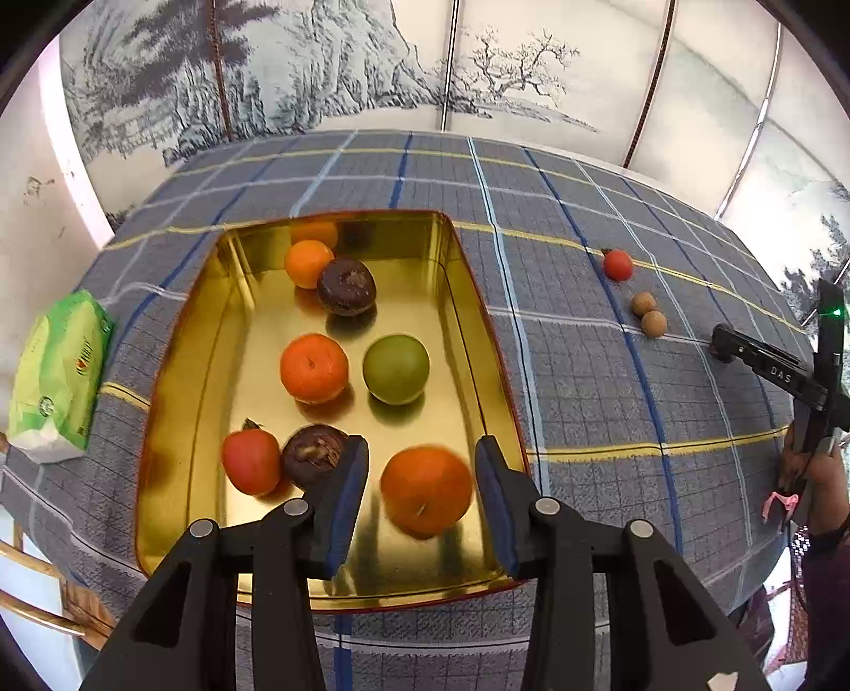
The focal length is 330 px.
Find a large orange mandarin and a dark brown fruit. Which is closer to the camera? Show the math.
Large orange mandarin: at (314, 363), depth: about 16.5 cm
Dark brown fruit: at (346, 291), depth: about 20.5 cm
Depths: 16.5 < 20.5
Closer to the camera: large orange mandarin
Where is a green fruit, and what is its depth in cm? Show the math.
Location: (397, 365)
Edge pixels: (396, 334), (396, 404)
Size in pixels = 404 - 334 = 70 px
True size: about 3.7 cm
Depth = focal length * true size / size in pixels = 330 * 3.7 / 70 = 17.4 cm
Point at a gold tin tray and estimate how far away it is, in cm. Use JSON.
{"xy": [243, 310], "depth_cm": 22.0}
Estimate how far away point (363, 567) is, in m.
0.136
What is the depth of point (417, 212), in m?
0.223
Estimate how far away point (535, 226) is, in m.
0.317
